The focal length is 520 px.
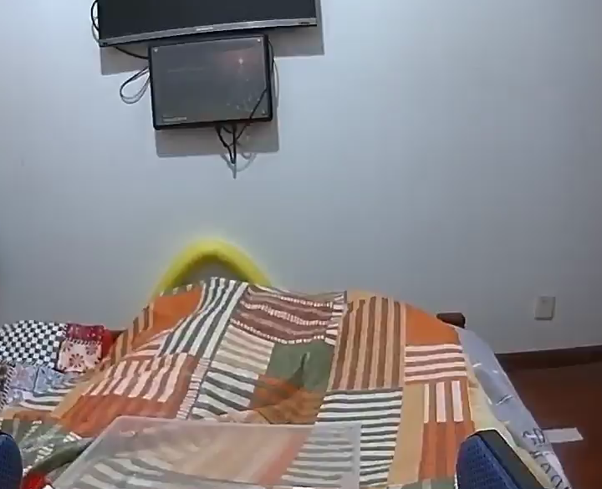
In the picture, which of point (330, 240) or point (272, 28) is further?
point (330, 240)

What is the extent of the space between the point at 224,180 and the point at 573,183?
1290mm

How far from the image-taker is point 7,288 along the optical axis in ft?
5.867

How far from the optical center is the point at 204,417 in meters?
0.699

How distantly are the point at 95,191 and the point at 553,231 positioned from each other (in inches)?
66.49

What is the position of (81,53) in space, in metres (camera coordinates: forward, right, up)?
(1.626, -0.751, 0.696)

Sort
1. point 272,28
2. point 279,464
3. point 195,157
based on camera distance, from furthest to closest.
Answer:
point 195,157
point 272,28
point 279,464

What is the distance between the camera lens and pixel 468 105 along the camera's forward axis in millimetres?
1696

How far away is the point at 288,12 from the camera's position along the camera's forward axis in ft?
5.097

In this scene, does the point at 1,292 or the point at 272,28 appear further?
the point at 1,292

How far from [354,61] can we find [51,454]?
1512 millimetres

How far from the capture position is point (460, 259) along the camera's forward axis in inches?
71.54

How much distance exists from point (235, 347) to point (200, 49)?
3.625ft

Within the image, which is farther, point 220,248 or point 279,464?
point 220,248

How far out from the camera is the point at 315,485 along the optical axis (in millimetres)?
490

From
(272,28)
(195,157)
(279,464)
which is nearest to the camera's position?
(279,464)

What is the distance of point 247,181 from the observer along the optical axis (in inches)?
68.55

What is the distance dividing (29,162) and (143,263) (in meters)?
0.577

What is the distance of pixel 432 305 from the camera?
1.854m

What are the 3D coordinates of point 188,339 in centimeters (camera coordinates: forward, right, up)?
(83.7, -18.6, -15.8)

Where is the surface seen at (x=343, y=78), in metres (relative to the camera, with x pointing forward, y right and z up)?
(1.670, 0.149, 0.553)

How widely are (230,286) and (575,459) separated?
1196 millimetres

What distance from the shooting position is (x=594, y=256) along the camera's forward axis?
1826mm
